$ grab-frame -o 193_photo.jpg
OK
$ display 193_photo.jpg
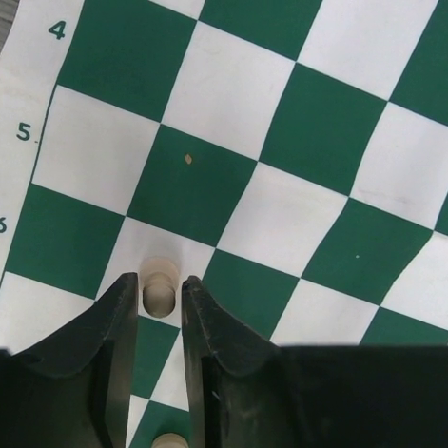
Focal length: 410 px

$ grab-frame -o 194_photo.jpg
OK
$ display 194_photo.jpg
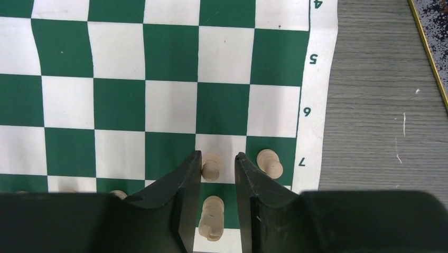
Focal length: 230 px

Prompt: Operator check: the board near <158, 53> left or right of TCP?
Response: left

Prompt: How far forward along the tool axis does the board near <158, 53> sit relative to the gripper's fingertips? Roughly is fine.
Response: 59mm

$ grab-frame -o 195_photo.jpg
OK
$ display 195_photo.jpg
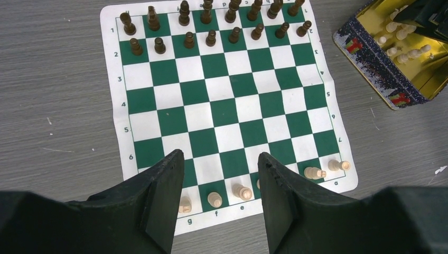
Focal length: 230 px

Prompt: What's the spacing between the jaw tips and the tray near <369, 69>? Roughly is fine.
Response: 337mm

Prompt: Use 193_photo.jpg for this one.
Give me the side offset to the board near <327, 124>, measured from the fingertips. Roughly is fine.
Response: right by 62mm

